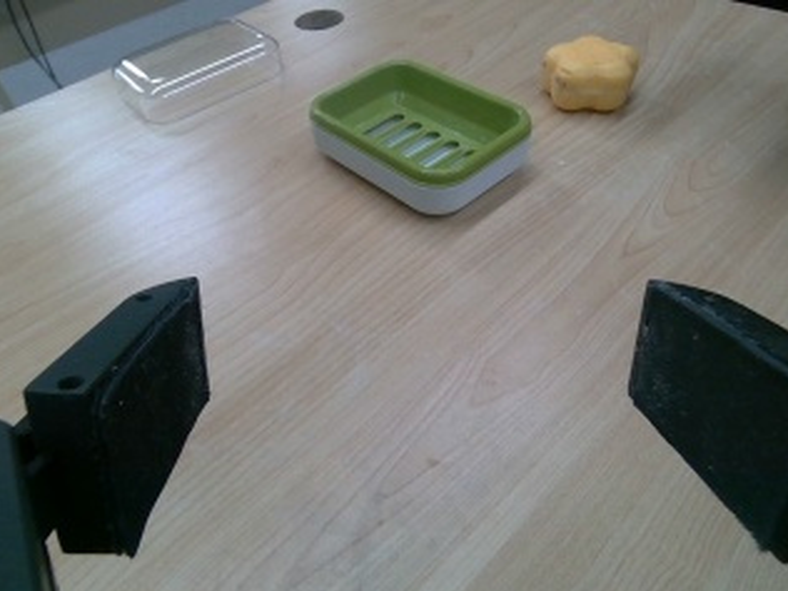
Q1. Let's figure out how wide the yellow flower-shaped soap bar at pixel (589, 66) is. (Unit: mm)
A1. 58

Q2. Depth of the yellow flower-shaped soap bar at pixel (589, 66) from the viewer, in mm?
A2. 364

